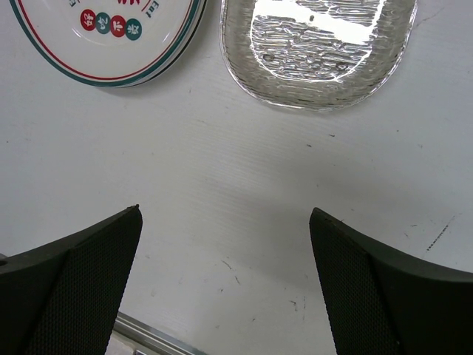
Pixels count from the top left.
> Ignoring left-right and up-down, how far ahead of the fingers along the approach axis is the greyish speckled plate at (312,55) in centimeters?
15.7 cm.
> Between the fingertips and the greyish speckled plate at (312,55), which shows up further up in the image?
The greyish speckled plate at (312,55).
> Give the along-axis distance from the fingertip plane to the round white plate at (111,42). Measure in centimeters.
19.4 cm.
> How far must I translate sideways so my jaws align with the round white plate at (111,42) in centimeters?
11.5 cm to the left.
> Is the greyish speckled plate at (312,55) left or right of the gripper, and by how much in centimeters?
7.0 cm to the right.
